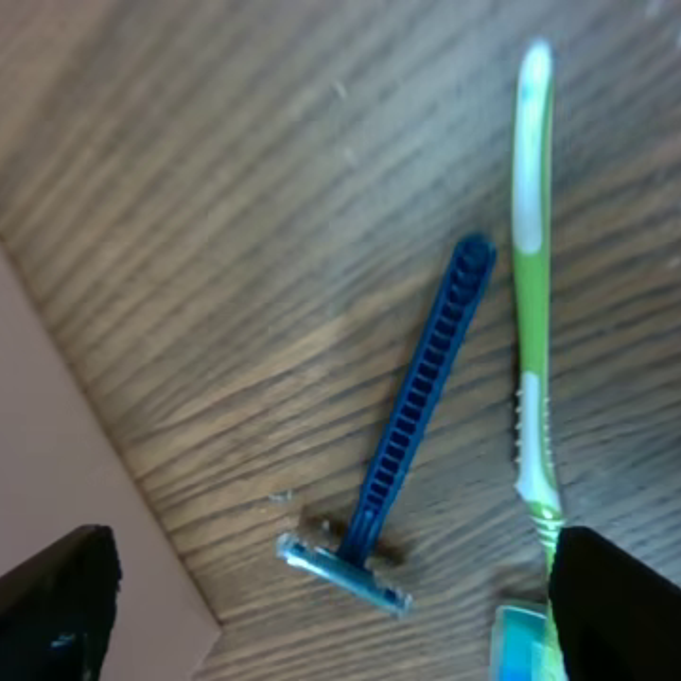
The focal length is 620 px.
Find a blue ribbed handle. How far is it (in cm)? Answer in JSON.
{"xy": [462, 290], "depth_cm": 16.7}
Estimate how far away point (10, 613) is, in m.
0.068
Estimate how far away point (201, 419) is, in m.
0.207
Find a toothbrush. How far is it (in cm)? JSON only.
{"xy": [538, 488], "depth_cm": 17.4}
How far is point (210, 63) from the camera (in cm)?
17.8
